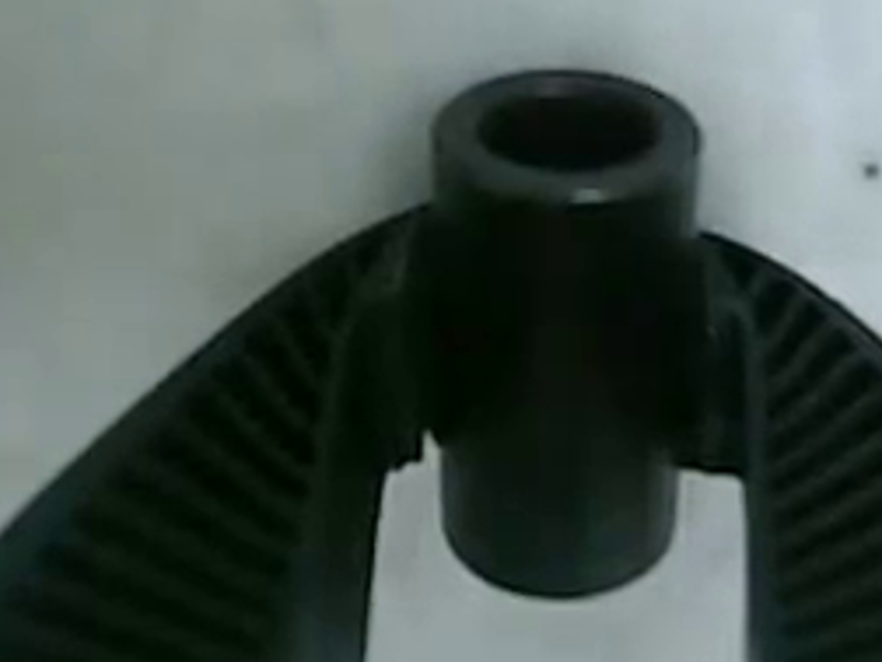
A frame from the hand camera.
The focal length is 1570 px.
Quick one: depth of the sleeve?
[1] 2 in
[2] 9 in
[3] 4 in
3
For a 1.8 in opening, is the sleeve narrow enough?
[1] No
[2] Yes
2
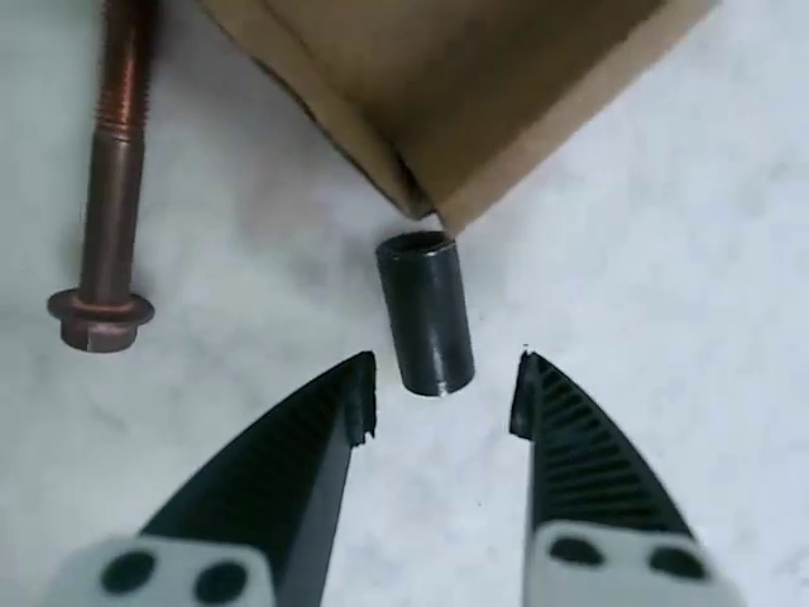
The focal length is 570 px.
Quick one: depth of the bolt?
[1] 19 in
[2] 10 in
[3] 5 in
3
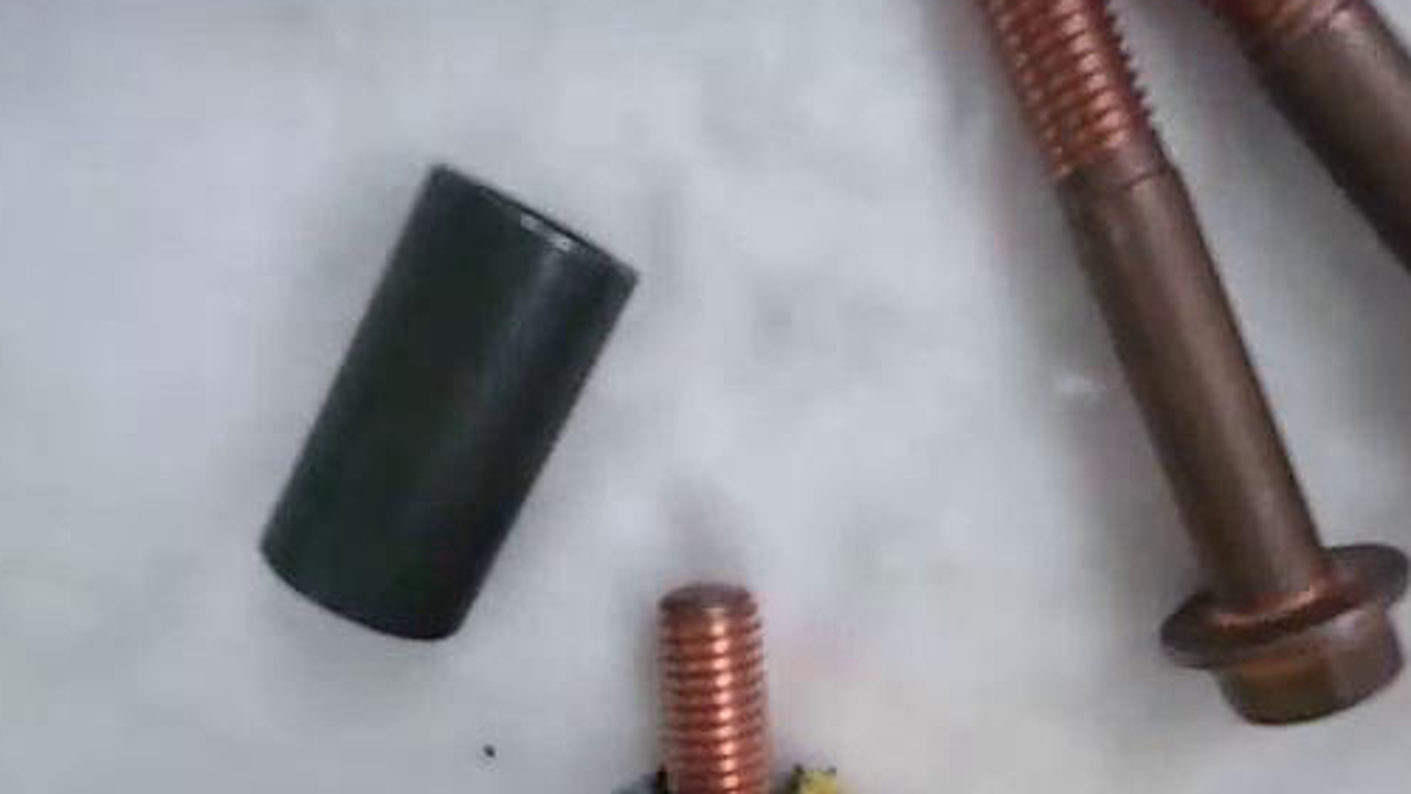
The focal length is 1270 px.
Quick one: depth of the copper bolt?
[1] 8 in
[2] 4 in
2
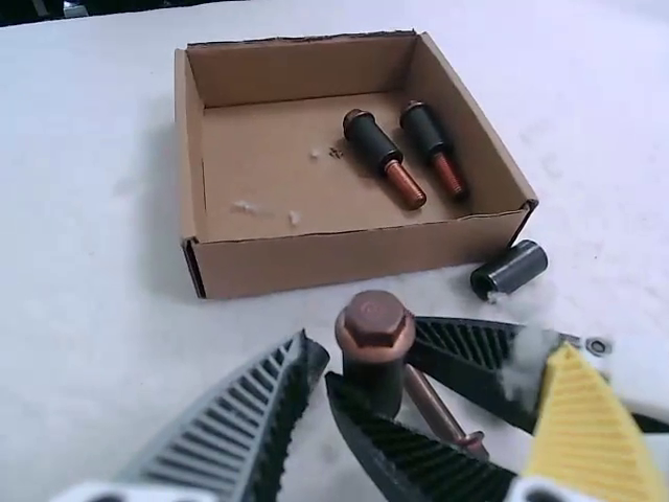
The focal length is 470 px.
Quick one: depth of the cardboard box?
[1] 9 in
[2] 4 in
[3] 2 in
1
